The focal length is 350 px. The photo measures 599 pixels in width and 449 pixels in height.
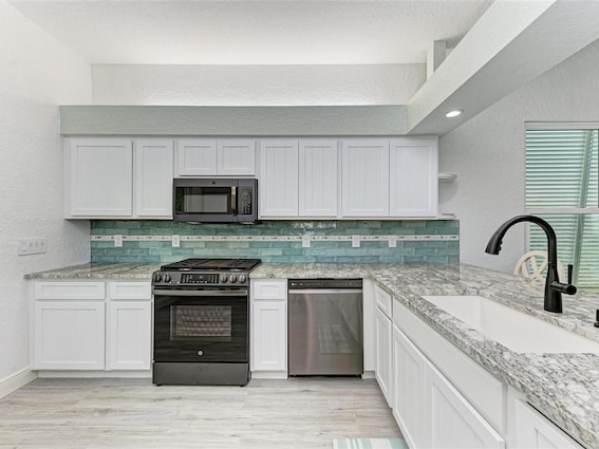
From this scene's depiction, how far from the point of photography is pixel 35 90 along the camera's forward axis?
2.86 metres

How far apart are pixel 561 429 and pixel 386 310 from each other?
161cm

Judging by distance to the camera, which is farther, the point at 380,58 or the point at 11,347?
the point at 380,58

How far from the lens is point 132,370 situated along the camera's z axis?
281cm

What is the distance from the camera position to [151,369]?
9.17ft

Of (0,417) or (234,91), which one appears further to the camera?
(234,91)

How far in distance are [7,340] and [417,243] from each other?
3.57 meters

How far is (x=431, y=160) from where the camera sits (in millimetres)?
3184

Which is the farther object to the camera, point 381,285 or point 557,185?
point 557,185

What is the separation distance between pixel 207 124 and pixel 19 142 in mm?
1442

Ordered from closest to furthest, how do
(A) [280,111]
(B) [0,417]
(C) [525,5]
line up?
(C) [525,5] < (B) [0,417] < (A) [280,111]

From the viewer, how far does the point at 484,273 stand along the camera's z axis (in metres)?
2.71

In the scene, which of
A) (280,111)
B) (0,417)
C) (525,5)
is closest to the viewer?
(525,5)

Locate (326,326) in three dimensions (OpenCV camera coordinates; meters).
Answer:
(0.22, 0.82, 2.78)

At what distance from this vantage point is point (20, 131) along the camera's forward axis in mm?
2705

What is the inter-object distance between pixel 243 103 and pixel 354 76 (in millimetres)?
1173

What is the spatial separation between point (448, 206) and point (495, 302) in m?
1.96

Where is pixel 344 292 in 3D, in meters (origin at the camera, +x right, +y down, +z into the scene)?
(0.37, 0.54, 2.78)

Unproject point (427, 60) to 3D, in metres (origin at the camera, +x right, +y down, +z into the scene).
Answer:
(1.19, -1.53, 3.22)

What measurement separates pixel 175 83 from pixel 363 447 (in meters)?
3.56

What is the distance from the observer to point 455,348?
1.24 meters

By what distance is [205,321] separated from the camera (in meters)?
2.74

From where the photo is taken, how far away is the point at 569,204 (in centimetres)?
361
